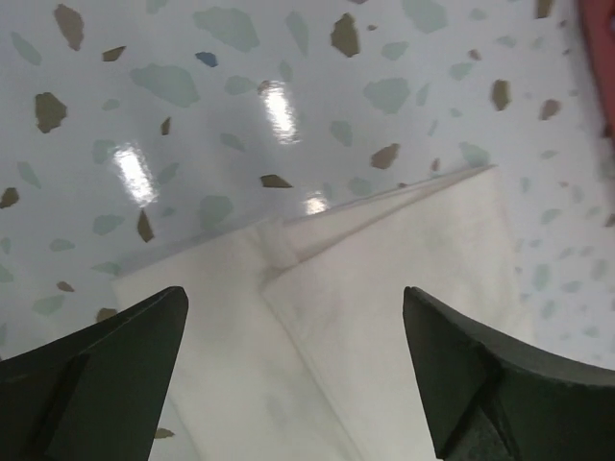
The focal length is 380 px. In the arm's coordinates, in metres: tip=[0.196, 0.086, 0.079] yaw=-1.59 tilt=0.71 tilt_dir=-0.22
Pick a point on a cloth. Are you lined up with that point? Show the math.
Cloth: pixel (248, 399)
Going straight down, the gripper lands at: (276, 255)
Error right in the picture ≈ -0.018 m
Error up in the picture ≈ -0.090 m
Picture right, in the arm's axes = (cos(yaw), sin(yaw)) = (cos(-1.59), sin(-1.59)) = (-0.019, -1.000)
Picture up, in the arm's axes = (-sin(yaw), cos(yaw)) = (1.000, -0.019)
Move = error right × picture right + error up × picture up = -0.018 × (-0.019, -1.000) + (-0.090) × (1.000, -0.019) = (-0.090, 0.020) m
Target = tip + move = (0.196, 0.086) + (-0.090, 0.020) = (0.106, 0.106) m
Distance to move = √((-0.090)² + 0.020²) = 0.092 m
Lined up (within 0.02 m)? 0.092 ≥ 0.02, so no
